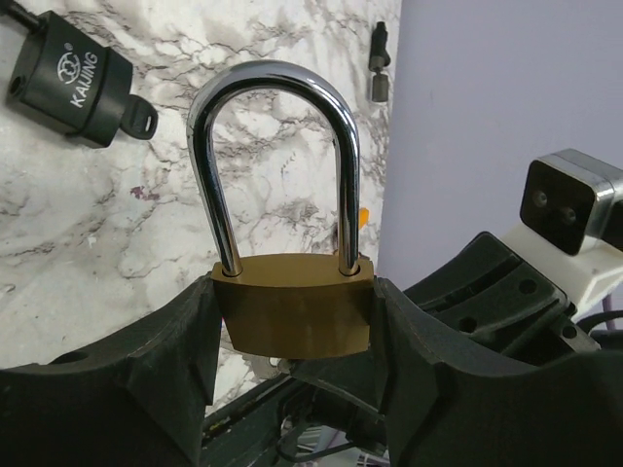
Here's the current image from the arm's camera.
Q1. Determine whether the brass padlock is narrower than 20mm.
A1. no

